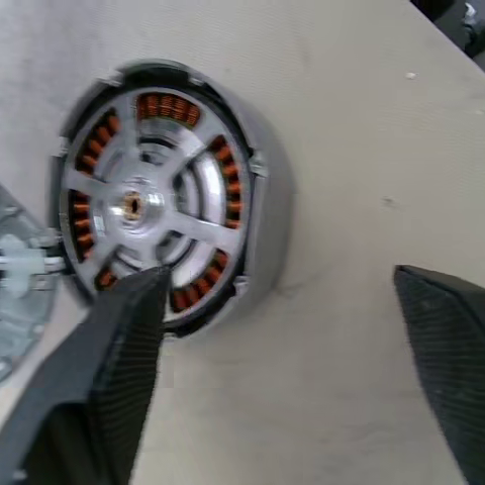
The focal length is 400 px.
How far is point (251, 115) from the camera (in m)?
0.12
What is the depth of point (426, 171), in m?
0.11
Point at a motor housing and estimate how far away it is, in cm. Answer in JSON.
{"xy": [264, 193], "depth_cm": 11.0}
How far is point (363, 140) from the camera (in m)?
0.12
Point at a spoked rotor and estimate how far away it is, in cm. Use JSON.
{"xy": [153, 207], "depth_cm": 12.6}
